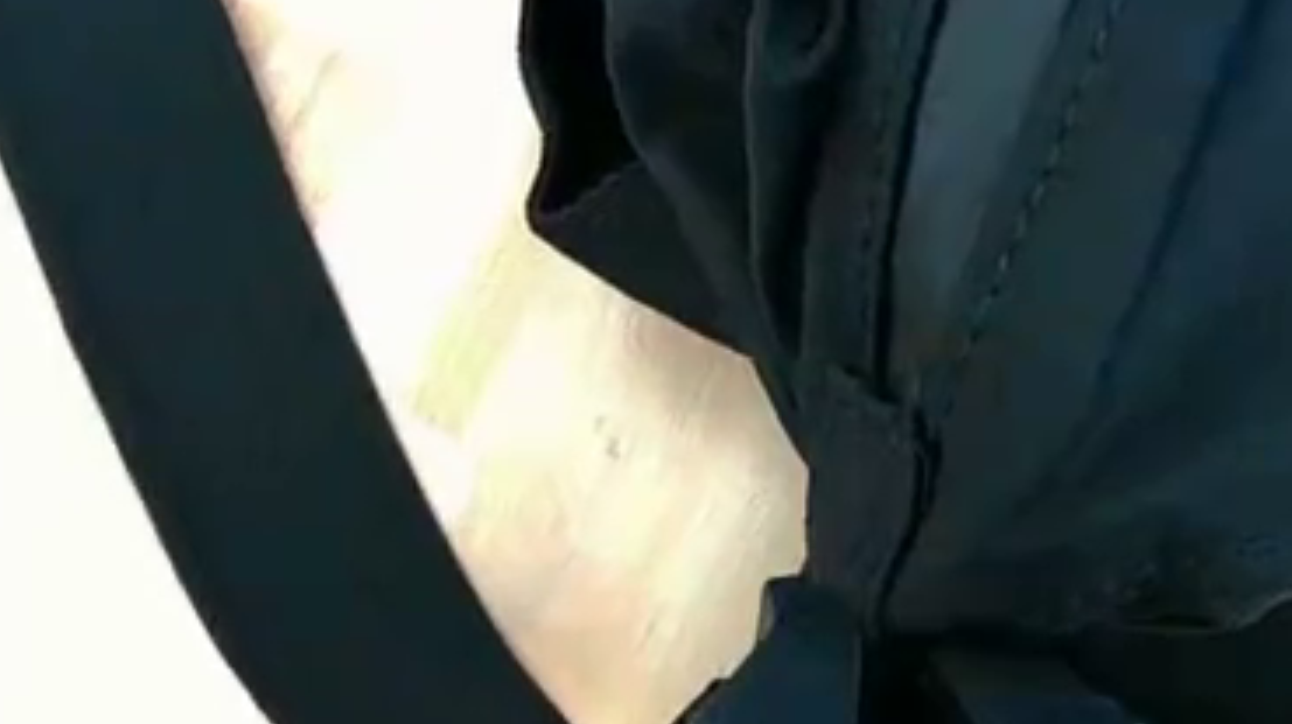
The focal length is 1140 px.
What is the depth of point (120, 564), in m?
0.217
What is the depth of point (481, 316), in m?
0.211
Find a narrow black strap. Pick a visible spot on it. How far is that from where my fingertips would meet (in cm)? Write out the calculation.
Where the fingertips would meet: pixel (847, 639), depth: about 11.0 cm
Narrow black strap: pixel (330, 592), depth: about 20.7 cm
Forward = object depth - fingertip depth = 20.7 - 11.0 = 9.7 cm
Right of the fingertips: about -8.5 cm
Down from the fingertips: about 0.9 cm
Distance = sqrt(forward^2 + right^2 + down^2) = sqrt(9.7^2 + (-8.5)^2 + 0.9^2) = 12.9 cm
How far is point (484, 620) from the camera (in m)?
0.205
